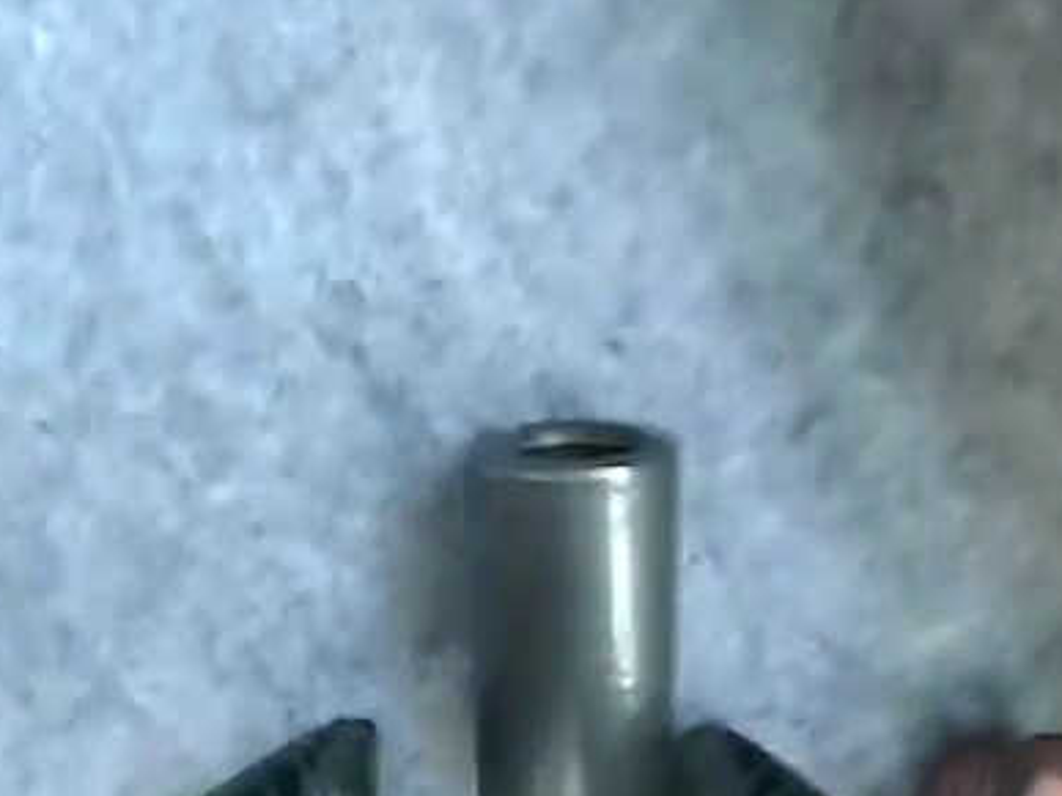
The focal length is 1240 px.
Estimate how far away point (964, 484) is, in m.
0.11
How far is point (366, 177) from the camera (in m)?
0.10
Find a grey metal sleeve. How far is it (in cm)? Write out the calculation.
Location: (572, 624)
Edges: (473, 636), (673, 636)
Size in the image = 673 - 473 = 200 px
True size ≈ 1.7 cm
Distance = focal length · true size / size in the image = 1240 · 1.7 / 200 = 10.5 cm
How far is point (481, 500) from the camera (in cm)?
10.1
